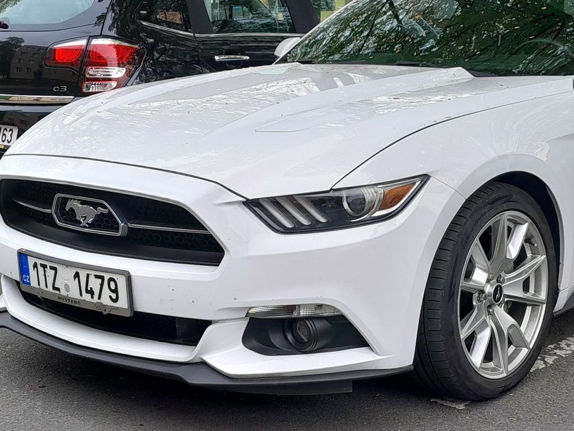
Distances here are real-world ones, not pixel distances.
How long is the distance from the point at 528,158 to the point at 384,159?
1.99 feet

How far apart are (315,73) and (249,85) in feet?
1.14

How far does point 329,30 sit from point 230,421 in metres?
2.35

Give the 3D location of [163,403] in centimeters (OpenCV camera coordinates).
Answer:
(-42, 64, 373)

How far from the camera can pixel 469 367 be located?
351cm

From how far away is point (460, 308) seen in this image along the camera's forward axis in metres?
3.54

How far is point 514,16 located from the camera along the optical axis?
4588 mm

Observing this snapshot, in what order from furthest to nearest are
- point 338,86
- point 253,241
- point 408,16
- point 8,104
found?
point 8,104 → point 408,16 → point 338,86 → point 253,241

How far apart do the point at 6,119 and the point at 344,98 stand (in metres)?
2.87

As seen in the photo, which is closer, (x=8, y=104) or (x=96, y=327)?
(x=96, y=327)

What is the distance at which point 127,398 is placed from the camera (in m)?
3.78

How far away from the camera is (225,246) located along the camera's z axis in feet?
10.6

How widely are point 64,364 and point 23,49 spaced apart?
8.32 ft

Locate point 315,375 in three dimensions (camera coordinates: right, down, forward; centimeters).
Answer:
(9, 48, 327)

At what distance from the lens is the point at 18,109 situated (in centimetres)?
606

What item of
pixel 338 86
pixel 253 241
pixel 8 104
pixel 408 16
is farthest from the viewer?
pixel 8 104

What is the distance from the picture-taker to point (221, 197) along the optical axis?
324 cm

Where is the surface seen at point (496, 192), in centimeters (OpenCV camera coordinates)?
(70, -8, 353)

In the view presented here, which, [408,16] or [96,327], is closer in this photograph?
[96,327]

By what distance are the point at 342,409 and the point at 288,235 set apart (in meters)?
0.77

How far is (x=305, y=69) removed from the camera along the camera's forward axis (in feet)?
15.4

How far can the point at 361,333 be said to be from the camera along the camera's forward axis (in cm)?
327

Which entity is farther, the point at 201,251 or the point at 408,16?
the point at 408,16
